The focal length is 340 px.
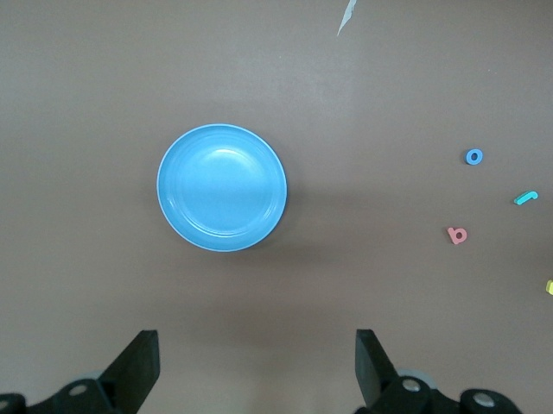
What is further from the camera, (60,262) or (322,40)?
(60,262)

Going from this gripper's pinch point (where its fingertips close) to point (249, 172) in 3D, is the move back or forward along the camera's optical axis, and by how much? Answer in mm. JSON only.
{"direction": "forward", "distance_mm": 354}

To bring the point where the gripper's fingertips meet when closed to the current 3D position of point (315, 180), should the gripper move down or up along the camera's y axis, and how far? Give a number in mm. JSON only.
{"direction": "up", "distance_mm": 110}

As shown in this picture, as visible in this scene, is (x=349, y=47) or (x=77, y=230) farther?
(x=77, y=230)

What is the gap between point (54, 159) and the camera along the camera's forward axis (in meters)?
0.523

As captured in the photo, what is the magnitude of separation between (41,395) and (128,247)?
1.163 ft

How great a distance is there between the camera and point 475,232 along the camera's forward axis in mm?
547

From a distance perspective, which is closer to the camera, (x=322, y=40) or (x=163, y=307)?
(x=322, y=40)

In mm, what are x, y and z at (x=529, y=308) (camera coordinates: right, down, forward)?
(437, 171, 579)

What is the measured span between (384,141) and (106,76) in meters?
0.428

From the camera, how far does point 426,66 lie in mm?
488

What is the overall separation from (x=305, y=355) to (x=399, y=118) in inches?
17.15

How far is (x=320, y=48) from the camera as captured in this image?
1.583 ft

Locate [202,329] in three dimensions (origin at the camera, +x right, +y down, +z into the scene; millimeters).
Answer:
(-136, 212, 592)

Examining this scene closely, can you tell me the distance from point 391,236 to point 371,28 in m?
0.318

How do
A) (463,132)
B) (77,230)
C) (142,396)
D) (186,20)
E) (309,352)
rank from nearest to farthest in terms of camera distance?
(142,396), (186,20), (463,132), (77,230), (309,352)

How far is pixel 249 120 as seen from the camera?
1.664ft

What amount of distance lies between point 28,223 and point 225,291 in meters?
0.344

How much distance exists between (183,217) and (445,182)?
0.419 metres

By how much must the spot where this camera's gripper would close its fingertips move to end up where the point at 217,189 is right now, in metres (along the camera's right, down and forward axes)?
(-0.087, -0.096, 0.361)

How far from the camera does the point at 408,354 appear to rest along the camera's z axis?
1.972 ft

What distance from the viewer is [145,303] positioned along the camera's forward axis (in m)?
0.580

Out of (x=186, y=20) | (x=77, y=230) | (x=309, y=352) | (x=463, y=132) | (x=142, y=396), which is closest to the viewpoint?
(x=142, y=396)

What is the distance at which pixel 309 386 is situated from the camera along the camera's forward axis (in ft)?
2.029

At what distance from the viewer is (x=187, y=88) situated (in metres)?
0.497

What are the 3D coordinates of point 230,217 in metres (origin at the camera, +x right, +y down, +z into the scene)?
(-0.078, 0.011, 0.536)

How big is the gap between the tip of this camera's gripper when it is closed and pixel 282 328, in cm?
45.0
